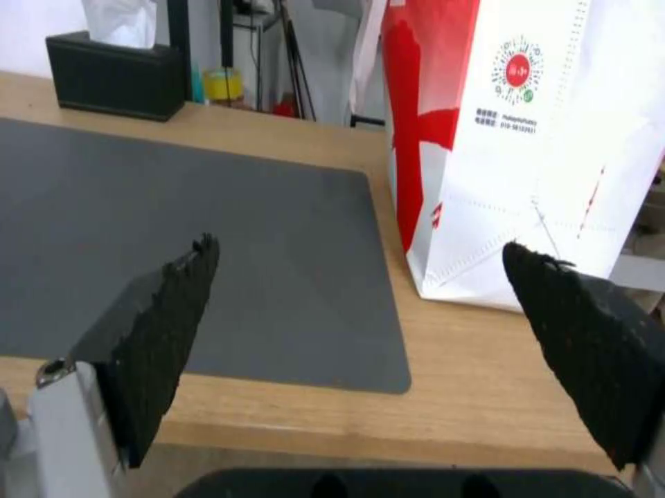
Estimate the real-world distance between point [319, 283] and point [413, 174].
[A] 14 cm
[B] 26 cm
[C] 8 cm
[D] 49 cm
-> A
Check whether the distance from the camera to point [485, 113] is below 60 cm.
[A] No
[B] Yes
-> B
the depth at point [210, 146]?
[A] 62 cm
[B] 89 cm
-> A
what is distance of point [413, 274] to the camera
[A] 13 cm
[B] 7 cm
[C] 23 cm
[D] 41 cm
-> D
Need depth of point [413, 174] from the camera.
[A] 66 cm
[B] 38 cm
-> B
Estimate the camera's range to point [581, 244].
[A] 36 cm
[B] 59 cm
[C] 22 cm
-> A
